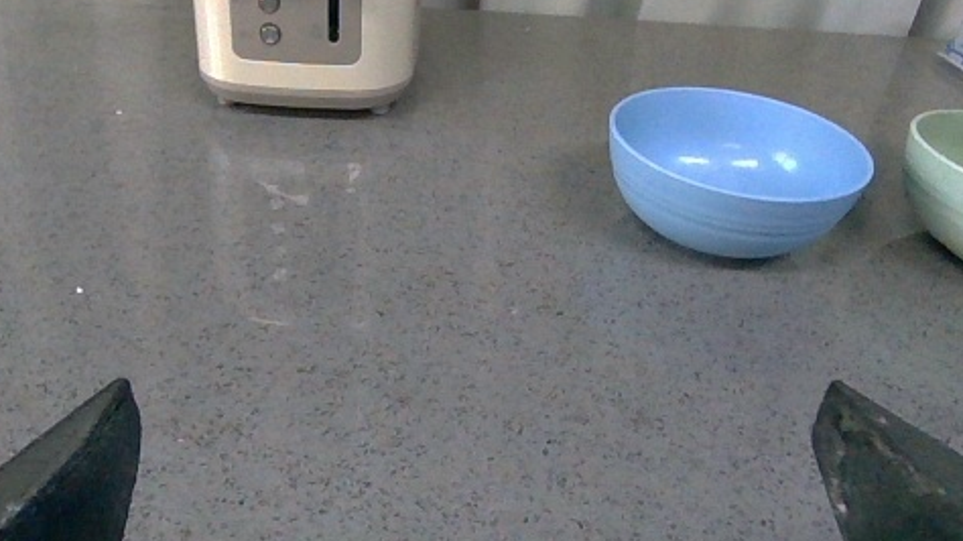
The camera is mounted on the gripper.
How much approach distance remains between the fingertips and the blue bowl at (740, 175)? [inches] 13.8 in
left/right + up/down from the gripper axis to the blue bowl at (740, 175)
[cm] right by 19.5 cm and down by 13.5 cm
